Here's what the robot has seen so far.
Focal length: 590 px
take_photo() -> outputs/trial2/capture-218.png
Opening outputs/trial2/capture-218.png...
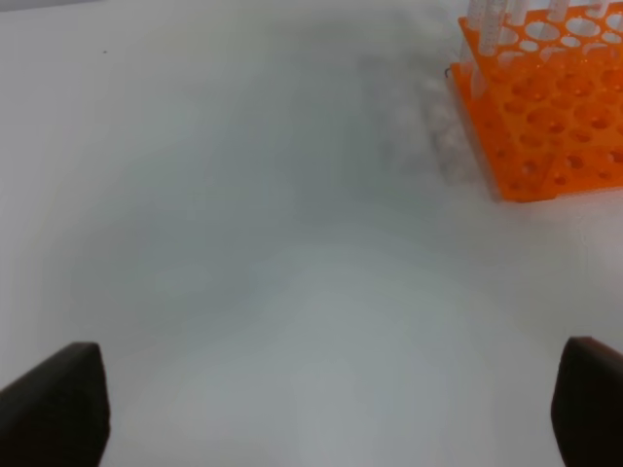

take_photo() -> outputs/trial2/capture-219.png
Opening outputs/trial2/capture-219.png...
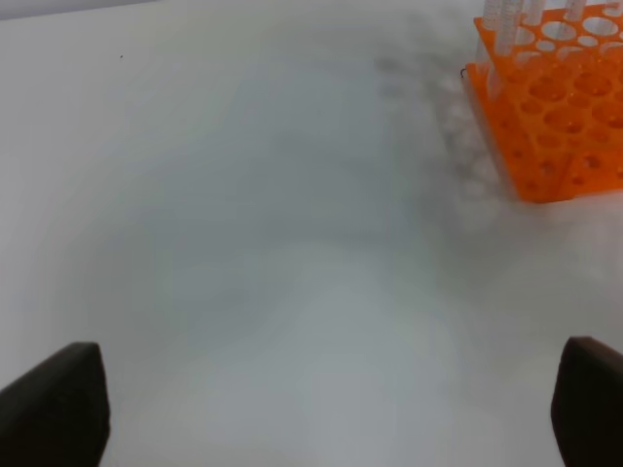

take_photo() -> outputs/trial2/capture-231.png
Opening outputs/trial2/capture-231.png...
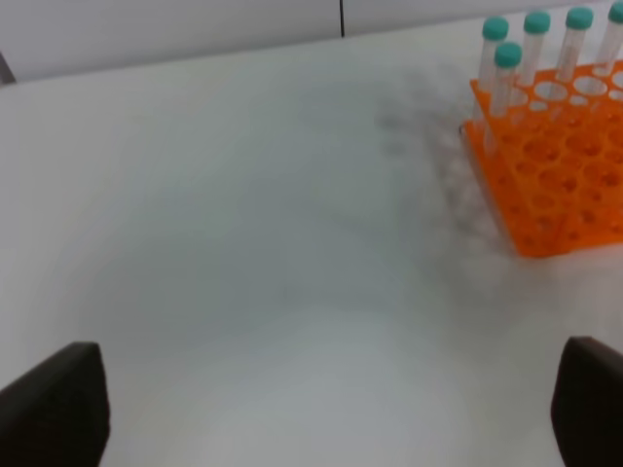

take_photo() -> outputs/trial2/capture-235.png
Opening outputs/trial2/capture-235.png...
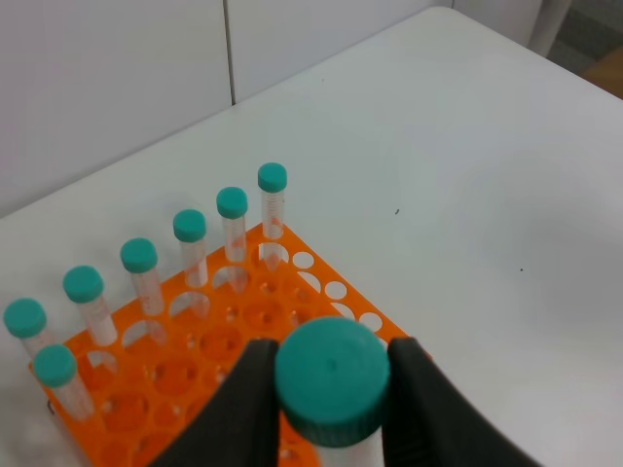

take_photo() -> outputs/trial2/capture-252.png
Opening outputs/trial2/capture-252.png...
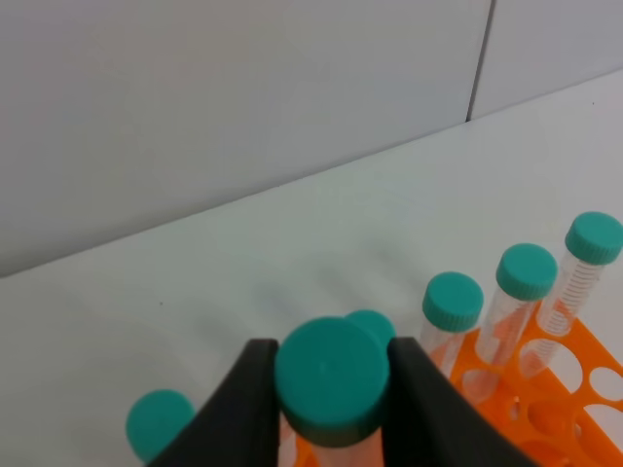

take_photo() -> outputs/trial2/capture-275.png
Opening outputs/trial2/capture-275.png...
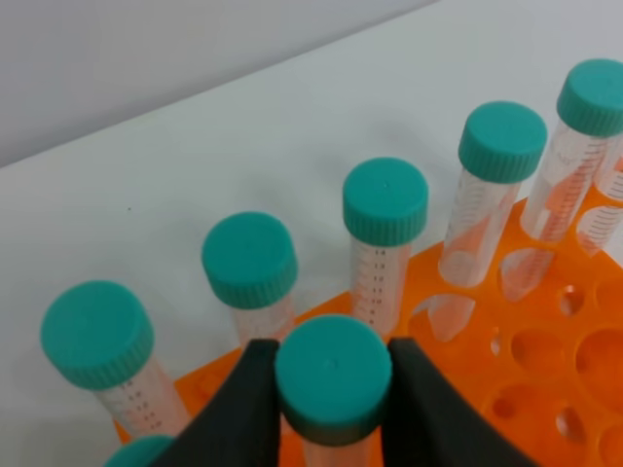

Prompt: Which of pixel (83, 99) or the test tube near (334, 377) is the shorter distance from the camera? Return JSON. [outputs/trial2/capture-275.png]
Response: {"result": "test tube near (334, 377)"}

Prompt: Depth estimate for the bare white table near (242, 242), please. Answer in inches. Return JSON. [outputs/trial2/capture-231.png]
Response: {"result_in": 18.5}

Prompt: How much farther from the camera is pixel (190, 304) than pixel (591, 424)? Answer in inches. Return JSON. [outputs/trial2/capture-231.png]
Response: {"result_in": 13.0}

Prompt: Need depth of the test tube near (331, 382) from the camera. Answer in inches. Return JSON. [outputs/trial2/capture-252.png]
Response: {"result_in": 3.9}

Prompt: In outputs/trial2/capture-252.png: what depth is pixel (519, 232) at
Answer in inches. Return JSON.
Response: {"result_in": 14.1}

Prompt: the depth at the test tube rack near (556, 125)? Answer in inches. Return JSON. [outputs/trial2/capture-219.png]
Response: {"result_in": 16.3}

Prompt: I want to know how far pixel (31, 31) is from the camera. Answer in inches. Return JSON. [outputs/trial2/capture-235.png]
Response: {"result_in": 15.9}

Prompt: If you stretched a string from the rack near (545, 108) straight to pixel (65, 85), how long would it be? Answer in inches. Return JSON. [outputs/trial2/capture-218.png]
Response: {"result_in": 15.3}

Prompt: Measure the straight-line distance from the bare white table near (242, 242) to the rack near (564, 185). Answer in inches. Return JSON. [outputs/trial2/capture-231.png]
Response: {"result_in": 9.8}

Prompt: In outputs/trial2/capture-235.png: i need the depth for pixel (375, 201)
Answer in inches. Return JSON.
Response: {"result_in": 20.6}

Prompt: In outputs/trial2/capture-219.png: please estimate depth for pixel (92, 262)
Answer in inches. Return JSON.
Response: {"result_in": 15.8}

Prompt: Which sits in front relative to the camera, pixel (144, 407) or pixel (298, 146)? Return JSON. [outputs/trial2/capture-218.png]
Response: {"result": "pixel (144, 407)"}

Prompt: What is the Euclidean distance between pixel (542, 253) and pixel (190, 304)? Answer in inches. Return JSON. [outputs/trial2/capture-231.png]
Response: {"result_in": 10.4}

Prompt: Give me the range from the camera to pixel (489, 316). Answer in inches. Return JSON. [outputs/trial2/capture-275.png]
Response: {"result_in": 7.8}

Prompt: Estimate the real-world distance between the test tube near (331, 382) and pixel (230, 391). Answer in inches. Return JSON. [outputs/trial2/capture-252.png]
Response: {"result_in": 0.7}

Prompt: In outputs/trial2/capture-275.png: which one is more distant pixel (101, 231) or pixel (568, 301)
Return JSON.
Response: {"result": "pixel (101, 231)"}

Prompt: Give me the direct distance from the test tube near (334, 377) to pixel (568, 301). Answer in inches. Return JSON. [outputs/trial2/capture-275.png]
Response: {"result_in": 5.5}

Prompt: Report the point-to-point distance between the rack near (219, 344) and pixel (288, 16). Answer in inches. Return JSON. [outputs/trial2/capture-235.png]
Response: {"result_in": 13.2}

